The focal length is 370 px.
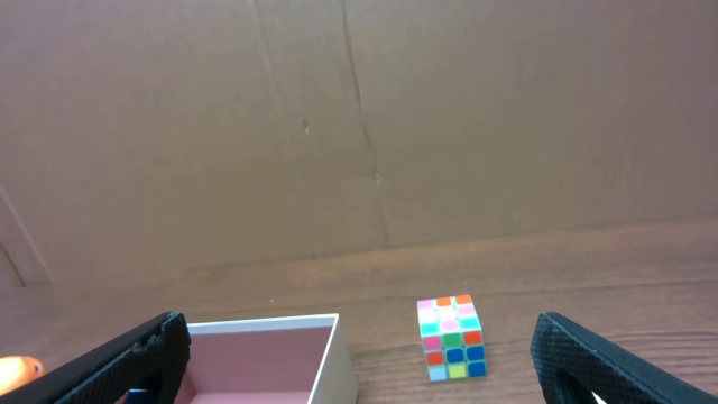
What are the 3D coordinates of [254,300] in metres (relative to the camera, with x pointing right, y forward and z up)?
(-0.163, 0.584, -0.160)

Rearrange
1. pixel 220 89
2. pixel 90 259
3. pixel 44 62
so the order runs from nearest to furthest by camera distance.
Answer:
1. pixel 220 89
2. pixel 44 62
3. pixel 90 259

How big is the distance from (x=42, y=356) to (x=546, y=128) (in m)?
0.84

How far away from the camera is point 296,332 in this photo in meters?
0.35

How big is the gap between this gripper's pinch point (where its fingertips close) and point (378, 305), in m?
0.42

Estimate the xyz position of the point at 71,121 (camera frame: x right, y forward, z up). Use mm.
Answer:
(-540, 683, 149)

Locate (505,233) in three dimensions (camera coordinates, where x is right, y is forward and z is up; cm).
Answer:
(24.9, 60.4, -5.6)

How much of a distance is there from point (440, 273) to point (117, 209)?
0.65m

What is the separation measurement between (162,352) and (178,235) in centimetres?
71.6

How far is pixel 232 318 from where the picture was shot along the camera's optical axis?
1.786ft

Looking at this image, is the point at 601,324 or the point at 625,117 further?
the point at 625,117

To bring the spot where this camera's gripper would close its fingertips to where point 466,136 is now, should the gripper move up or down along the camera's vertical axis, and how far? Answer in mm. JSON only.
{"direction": "up", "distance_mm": 134}

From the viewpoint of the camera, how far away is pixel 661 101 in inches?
19.64

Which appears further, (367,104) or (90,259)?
(90,259)

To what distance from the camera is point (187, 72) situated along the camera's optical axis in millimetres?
607

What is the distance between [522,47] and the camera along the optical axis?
1.663 feet

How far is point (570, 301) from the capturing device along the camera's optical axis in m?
0.42

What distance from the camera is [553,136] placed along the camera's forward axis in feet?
1.77

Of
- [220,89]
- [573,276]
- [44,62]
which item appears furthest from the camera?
[44,62]

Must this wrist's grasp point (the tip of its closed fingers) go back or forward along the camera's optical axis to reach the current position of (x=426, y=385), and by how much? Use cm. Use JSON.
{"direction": "forward", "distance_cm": 25.8}

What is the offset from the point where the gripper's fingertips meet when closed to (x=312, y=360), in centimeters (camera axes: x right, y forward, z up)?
(-4.2, 26.2, -12.3)

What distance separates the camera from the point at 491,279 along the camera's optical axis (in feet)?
1.64

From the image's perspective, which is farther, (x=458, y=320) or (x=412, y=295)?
(x=412, y=295)

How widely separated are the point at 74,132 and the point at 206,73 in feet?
1.04

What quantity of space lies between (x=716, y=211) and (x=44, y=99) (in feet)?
3.76

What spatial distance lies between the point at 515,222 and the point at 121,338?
1.984 ft

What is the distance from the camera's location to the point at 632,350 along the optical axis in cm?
34.1
